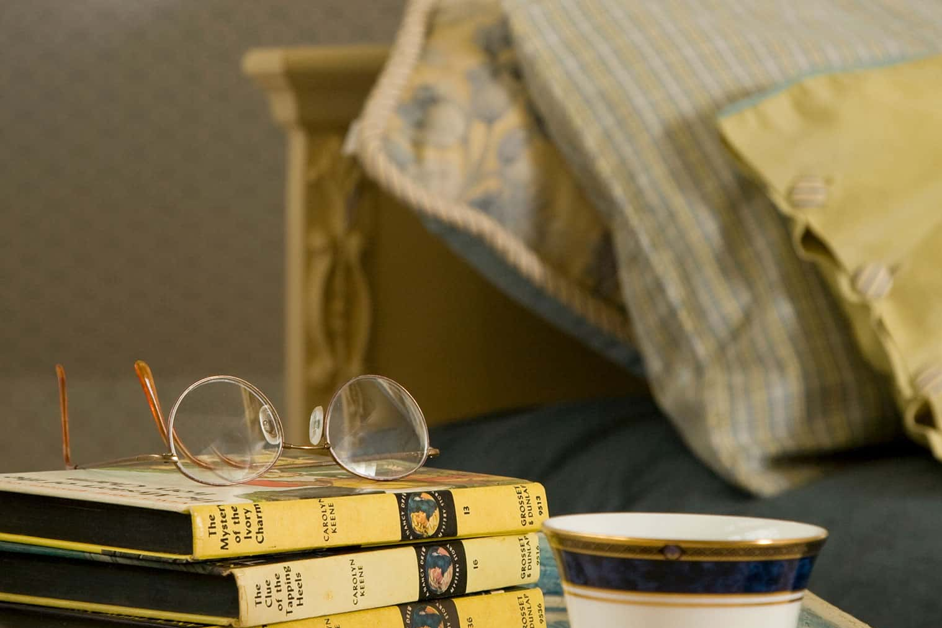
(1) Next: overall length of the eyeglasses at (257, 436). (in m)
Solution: 0.142 m
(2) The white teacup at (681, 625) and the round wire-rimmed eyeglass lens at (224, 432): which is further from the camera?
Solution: the round wire-rimmed eyeglass lens
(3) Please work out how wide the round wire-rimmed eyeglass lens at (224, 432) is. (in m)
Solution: 0.044 m
